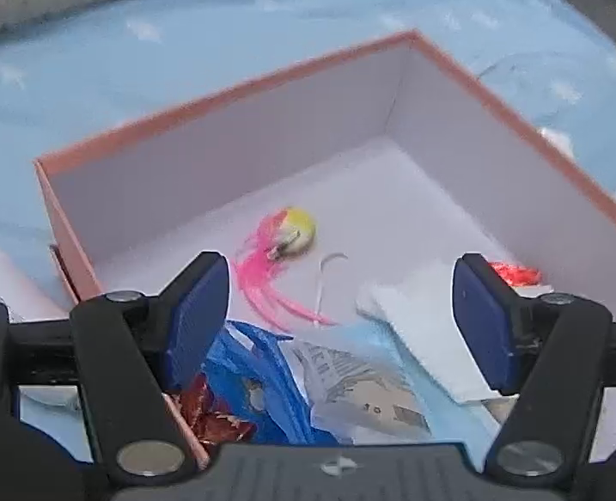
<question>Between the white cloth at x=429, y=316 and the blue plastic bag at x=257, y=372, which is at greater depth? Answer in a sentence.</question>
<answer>Seen from the camera, of the white cloth at x=429, y=316 and the blue plastic bag at x=257, y=372 the further one is the white cloth.</answer>
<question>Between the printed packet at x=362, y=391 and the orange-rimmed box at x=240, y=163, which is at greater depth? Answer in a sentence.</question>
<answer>Seen from the camera, of the printed packet at x=362, y=391 and the orange-rimmed box at x=240, y=163 the further one is the orange-rimmed box.</answer>
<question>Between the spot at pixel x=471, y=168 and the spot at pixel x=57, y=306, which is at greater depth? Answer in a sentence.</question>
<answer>Seen from the camera, of the spot at pixel x=471, y=168 and the spot at pixel x=57, y=306 the further one is the spot at pixel x=471, y=168.</answer>
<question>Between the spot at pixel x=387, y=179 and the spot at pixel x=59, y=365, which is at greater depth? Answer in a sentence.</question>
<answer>Seen from the camera, of the spot at pixel x=387, y=179 and the spot at pixel x=59, y=365 the further one is the spot at pixel x=387, y=179.</answer>
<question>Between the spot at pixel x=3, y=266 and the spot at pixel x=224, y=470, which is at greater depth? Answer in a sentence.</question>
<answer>Seen from the camera, of the spot at pixel x=3, y=266 and the spot at pixel x=224, y=470 the further one is the spot at pixel x=3, y=266.</answer>
